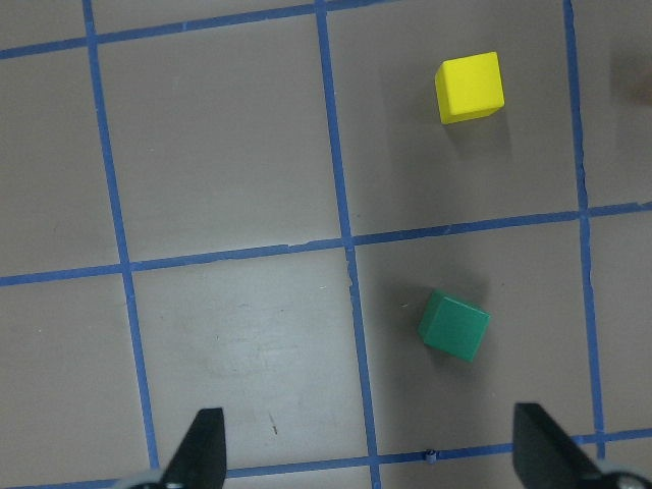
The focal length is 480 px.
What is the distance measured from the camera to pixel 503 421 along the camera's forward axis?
1.671ft

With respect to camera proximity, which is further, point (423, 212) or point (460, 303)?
point (423, 212)

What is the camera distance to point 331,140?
48.2cm

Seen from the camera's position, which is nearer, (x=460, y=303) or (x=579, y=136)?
(x=460, y=303)

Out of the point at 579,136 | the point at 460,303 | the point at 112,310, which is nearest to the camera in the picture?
the point at 460,303

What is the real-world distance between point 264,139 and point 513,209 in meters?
0.263

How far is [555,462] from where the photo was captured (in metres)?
0.112

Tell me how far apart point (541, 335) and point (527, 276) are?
0.214 ft

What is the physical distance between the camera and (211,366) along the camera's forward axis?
0.515m

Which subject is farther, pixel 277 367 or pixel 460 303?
pixel 277 367

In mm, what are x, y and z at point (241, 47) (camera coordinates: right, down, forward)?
(-92, -195, 474)

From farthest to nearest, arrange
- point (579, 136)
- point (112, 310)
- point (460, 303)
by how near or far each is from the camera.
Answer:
point (112, 310), point (579, 136), point (460, 303)

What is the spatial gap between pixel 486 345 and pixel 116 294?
39.7cm

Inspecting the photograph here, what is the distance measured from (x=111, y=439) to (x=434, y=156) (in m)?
0.467

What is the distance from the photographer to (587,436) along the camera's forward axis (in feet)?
1.667

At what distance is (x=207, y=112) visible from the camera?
0.484m

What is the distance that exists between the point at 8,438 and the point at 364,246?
45.6 cm

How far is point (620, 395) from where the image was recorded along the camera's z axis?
50.3 centimetres

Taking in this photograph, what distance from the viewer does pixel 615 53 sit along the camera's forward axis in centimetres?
46.0

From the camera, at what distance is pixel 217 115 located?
484 millimetres

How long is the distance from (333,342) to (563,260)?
252 mm

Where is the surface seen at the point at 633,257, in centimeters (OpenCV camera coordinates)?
(30.5, 1.4, 48.4)

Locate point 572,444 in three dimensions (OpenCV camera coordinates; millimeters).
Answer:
(58, 49, 116)
